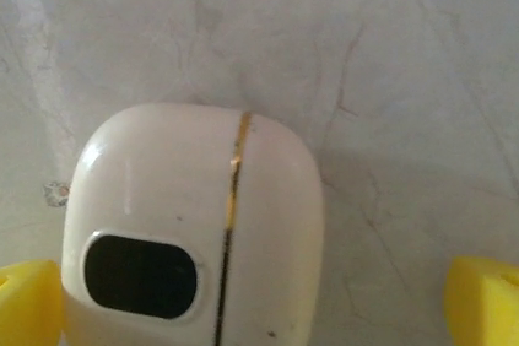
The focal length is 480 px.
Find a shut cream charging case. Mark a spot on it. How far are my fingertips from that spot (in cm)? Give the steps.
Where the fingertips would meet: pixel (252, 285), depth ≈ 9.3 cm
Shut cream charging case: pixel (195, 249), depth ≈ 7.5 cm
Forward = object depth - fingertip depth = 7.5 - 9.3 = -1.8 cm
Right of the fingertips ≈ -0.9 cm
Down from the fingertips ≈ -1.2 cm
Straight-line distance = √(forward² + right² + down²) = √((-1.8)² + (-0.9)² + (-1.2)²) = 2.3 cm
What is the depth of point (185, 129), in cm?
8.0
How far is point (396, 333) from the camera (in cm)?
9.7
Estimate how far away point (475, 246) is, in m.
0.094
